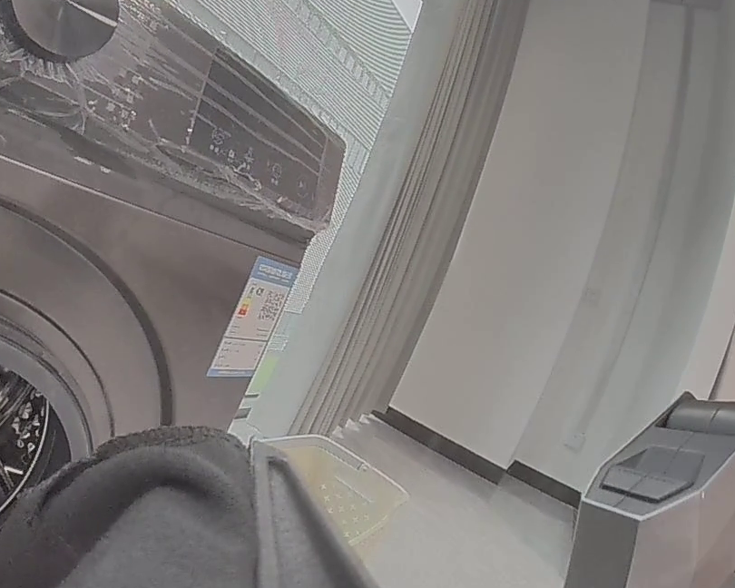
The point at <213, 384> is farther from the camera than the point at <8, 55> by 24 cm.
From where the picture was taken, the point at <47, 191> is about 20 cm away.
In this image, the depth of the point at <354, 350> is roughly 189 cm.
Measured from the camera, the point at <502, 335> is 250 cm away.
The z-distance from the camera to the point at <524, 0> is 246 cm.
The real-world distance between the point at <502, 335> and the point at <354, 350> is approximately 96 cm.
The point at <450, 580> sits 137 cm from the camera.
